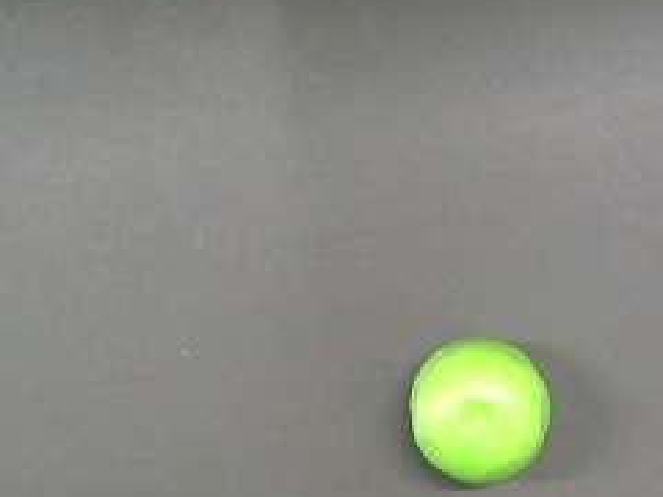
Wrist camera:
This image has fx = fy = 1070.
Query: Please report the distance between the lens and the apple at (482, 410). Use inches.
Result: 21.5 inches
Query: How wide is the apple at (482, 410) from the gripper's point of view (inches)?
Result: 2.9 inches
